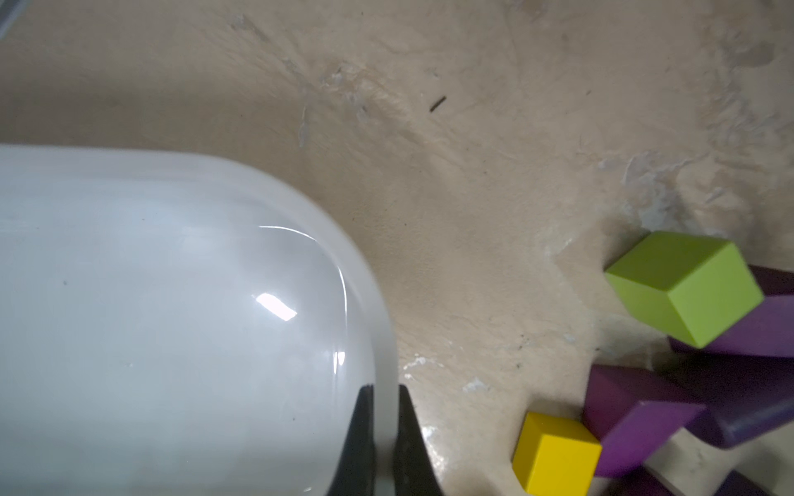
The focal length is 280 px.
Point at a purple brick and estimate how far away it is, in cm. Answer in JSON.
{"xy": [638, 407], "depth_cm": 11.6}
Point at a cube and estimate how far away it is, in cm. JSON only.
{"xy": [558, 450], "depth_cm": 12.8}
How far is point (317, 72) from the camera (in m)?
0.117
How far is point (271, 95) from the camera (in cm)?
11.7
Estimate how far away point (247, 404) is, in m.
0.128
